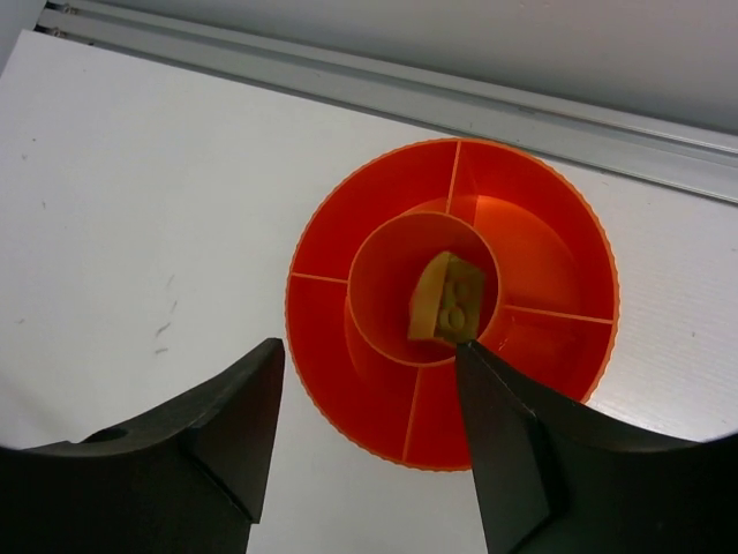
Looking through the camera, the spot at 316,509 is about 29.6 centimeters away.
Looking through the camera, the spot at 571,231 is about 21.8 centimeters away.
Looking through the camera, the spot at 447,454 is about 18.8 centimeters away.
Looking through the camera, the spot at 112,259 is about 39.5 centimeters away.
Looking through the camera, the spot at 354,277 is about 18.9 centimeters away.
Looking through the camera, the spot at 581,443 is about 6.4 centimeters away.
